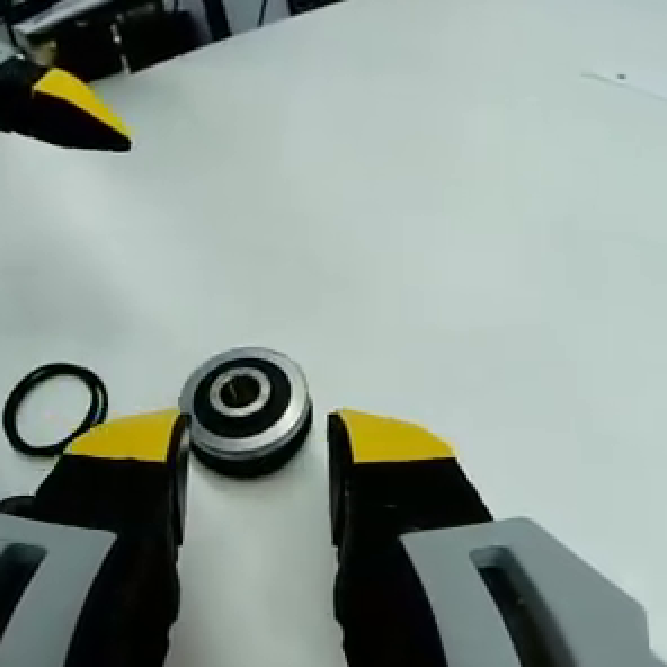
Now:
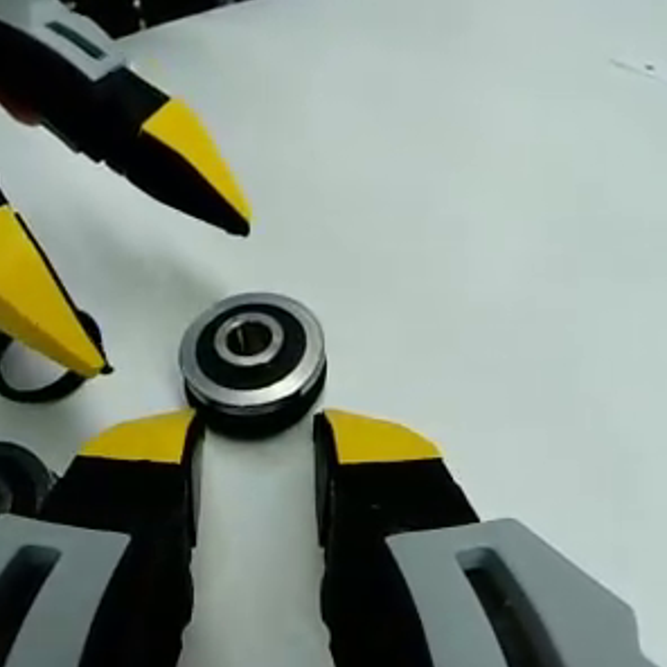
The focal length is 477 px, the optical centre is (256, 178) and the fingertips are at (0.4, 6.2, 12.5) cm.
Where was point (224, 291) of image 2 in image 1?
[216, 347]
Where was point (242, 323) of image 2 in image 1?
[233, 377]
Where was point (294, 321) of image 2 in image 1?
[279, 372]
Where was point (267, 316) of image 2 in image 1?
[255, 370]
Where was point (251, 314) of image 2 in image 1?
[240, 369]
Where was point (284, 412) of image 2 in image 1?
[274, 455]
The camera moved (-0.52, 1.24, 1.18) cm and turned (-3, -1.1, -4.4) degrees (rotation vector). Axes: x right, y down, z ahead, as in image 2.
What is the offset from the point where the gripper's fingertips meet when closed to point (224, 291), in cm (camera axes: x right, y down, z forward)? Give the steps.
Match in image 1: (216, 347)
Lens distortion: too large to triangulate
Depth by eye ≈ 17.3 cm
Right of the camera = (x - centre x) × depth / focal length = (224 - 256) × 17.3 / 477 = -1.2 cm
Down from the camera = (y - centre y) × depth / focal length = (291 - 178) × 17.3 / 477 = 4.1 cm
From the fingertips = (right, down, depth) - fingertips = (-1.2, 4.1, 17.3) - (0.4, 6.2, 12.5) = (-1.6, -2.1, 4.8) cm
Would closing now pinch that exact spot? no
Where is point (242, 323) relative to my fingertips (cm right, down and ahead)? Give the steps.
Match in image 1: (233, 377)
Lens distortion: too large to triangulate
Depth by eye ≈ 13.4 cm
Right of the camera = (x - centre x) × depth / focal length = (242 - 256) × 13.4 / 477 = -0.4 cm
Down from the camera = (y - centre y) × depth / focal length = (323 - 178) × 13.4 / 477 = 4.1 cm
From the fingertips = (right, down, depth) - fingertips = (-0.4, 4.1, 13.4) - (0.4, 6.2, 12.5) = (-0.8, -2.1, 0.9) cm
Would closing now pinch that exact spot? no
